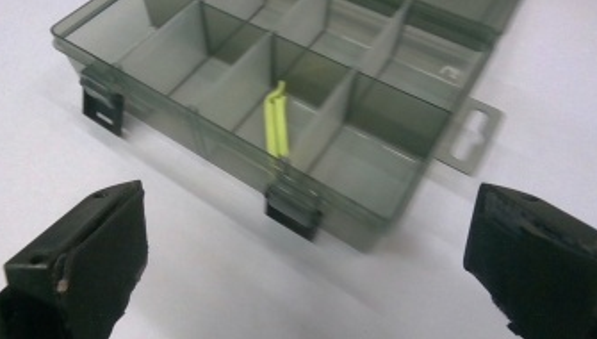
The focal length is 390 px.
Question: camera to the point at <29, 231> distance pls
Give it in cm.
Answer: Roughly 17.8 cm from the viewpoint.

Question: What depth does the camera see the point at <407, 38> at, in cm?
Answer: 23.9 cm.

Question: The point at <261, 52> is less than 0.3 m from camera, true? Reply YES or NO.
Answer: YES.

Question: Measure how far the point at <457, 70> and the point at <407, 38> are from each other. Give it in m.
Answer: It comes to 0.035 m.

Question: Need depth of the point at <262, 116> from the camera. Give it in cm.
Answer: The point at <262, 116> sits about 22.0 cm away.

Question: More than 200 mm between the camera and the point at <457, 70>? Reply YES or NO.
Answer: YES.

